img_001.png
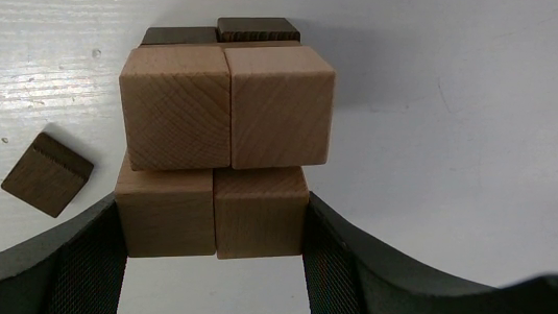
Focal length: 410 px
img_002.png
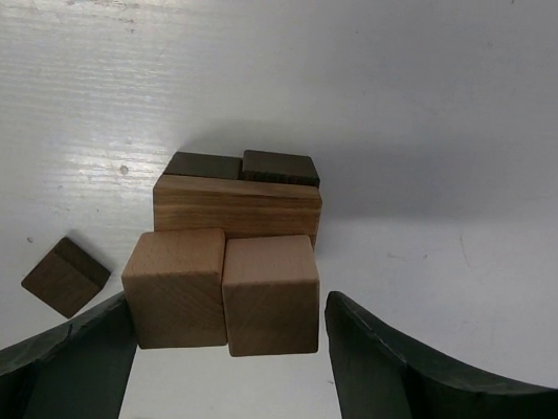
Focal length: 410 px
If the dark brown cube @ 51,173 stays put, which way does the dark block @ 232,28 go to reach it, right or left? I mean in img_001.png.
left
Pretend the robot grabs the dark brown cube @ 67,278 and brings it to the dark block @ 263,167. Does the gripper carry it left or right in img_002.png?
right
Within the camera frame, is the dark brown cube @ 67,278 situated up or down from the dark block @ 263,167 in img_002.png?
down
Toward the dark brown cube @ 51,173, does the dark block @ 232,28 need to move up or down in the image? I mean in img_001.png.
down
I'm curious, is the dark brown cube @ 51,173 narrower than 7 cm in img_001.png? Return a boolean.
true
